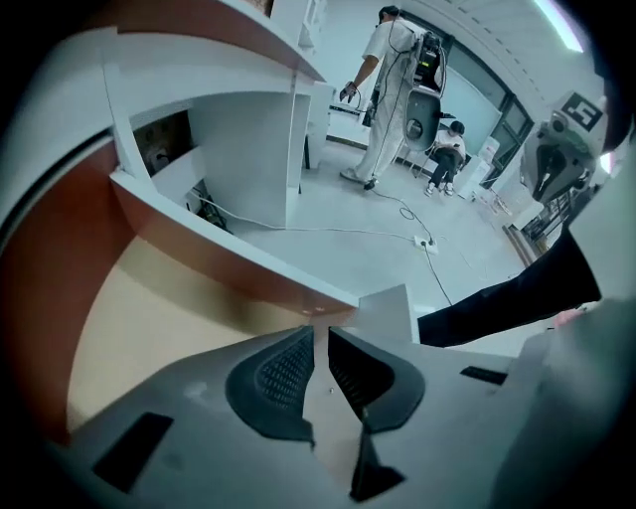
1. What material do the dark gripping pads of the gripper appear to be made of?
The dark gripping pads appear to be made of rubber or a similar flexible plastic.
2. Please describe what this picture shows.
The picture shows a wide-angle view from a gripper with dark jaws beside white and reddish-brown furniture, with a standing person wearing equipment on the back and a seated person in a bright room beyond.
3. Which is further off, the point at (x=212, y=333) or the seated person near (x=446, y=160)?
The seated person near (x=446, y=160)
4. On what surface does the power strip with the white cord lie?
The power strip lies on the light-coloured floor.
